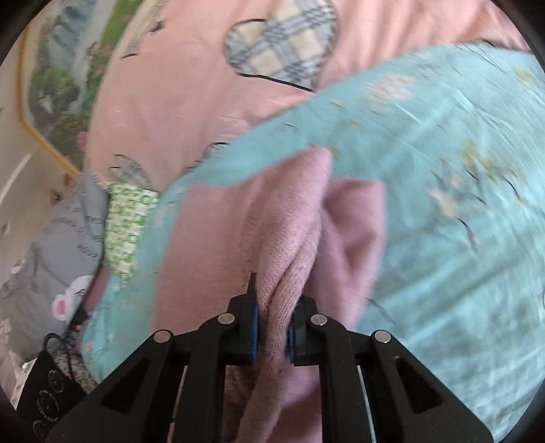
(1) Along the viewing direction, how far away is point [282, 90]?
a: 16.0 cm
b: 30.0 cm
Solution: b
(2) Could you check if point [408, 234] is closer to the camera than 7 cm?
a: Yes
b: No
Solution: b
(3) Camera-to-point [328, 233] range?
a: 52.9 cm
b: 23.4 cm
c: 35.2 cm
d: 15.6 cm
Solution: d
